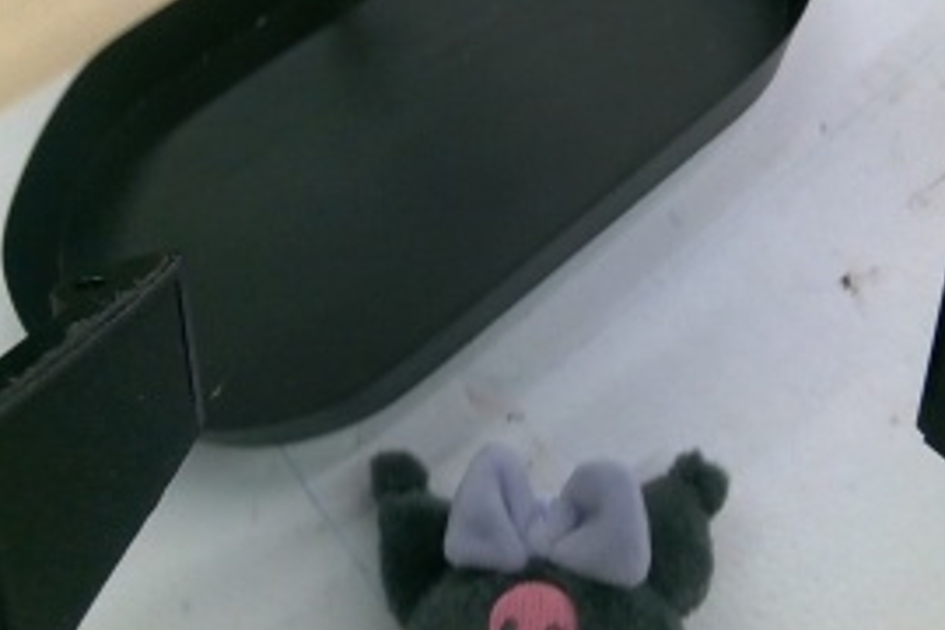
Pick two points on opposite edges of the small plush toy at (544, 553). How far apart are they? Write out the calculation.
True size: about 8.0 cm
Edges: (383, 553), (708, 553)
Apparent size = 708 - 383 = 325 px
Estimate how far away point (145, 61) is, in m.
0.267
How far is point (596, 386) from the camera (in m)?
0.231
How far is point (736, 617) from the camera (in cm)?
20.3
